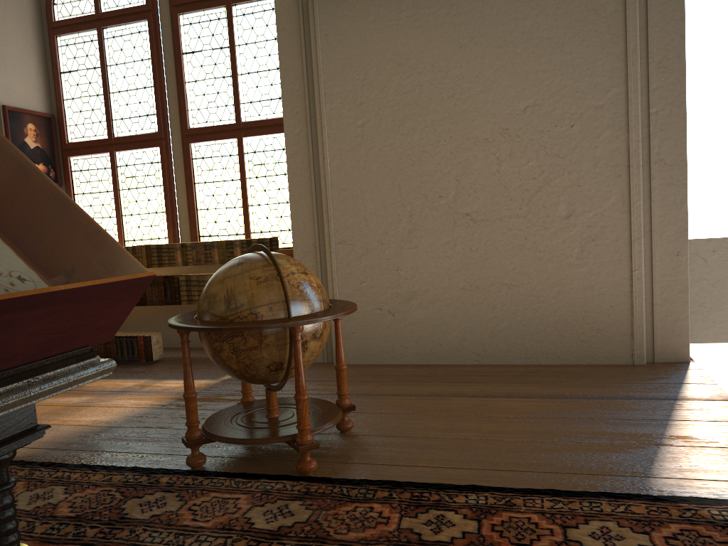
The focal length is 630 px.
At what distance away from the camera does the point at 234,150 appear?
8.13m

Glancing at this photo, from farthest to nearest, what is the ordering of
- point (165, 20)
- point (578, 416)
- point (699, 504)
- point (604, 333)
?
1. point (165, 20)
2. point (604, 333)
3. point (578, 416)
4. point (699, 504)

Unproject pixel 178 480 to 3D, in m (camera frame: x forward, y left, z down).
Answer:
(3.92, 1.15, 1.21)

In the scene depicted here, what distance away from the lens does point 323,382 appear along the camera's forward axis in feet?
20.5

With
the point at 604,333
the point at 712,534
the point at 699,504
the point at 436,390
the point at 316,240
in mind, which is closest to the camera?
the point at 712,534

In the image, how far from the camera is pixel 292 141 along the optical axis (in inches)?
274

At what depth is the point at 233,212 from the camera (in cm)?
823

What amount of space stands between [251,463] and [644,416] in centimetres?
283

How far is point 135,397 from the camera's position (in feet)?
20.1

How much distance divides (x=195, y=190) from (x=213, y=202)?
1.03 feet

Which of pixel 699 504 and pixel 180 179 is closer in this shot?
pixel 699 504

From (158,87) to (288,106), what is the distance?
2.39 m

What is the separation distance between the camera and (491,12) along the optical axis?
6.15 m

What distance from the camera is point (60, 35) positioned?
861 centimetres

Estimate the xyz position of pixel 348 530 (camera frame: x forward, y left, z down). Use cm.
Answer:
(313, 8, 121)

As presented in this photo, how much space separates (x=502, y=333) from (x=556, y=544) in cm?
371

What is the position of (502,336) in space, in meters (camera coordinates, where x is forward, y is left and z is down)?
(6.47, -1.42, 0.52)

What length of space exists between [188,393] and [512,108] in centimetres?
414

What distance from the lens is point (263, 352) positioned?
394 centimetres

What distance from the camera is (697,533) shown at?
2884 mm

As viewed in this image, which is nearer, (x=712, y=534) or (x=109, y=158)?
(x=712, y=534)

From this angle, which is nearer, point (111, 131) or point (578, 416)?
point (578, 416)

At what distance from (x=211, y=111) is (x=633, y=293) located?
5.54 m
